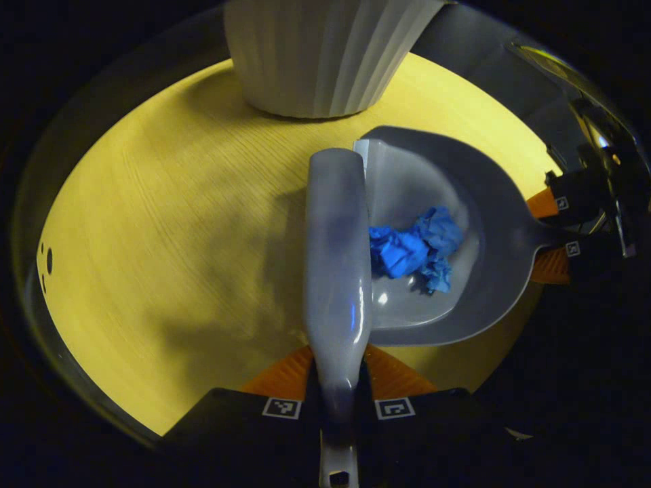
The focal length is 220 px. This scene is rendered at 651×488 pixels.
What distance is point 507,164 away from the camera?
22.0 cm

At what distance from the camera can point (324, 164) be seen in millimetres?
136

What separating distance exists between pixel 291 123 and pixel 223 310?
22.5cm

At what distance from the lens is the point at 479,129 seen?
0.744 feet

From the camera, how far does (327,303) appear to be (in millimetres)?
111

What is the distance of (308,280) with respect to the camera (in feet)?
0.39

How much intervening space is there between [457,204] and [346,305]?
0.536ft

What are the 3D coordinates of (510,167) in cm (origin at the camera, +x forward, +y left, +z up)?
(22.0, -28.0, 13.8)

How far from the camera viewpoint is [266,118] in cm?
20.4

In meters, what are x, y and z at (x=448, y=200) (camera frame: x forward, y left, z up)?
(0.185, -0.120, 0.049)

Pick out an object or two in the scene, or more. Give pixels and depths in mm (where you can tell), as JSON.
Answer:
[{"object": "broom", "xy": [338, 257], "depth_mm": 119}, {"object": "crumpled blue paper", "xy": [413, 250], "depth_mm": 159}, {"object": "yellow wooden counter", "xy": [176, 257], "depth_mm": 169}, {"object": "grey dustpan", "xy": [489, 224]}, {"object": "white ribbed garbage bin", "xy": [326, 54]}]

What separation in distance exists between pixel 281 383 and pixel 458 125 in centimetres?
37.2

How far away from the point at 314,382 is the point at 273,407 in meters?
0.04

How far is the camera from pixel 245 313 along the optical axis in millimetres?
168

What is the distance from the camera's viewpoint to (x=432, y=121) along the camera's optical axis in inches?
8.67
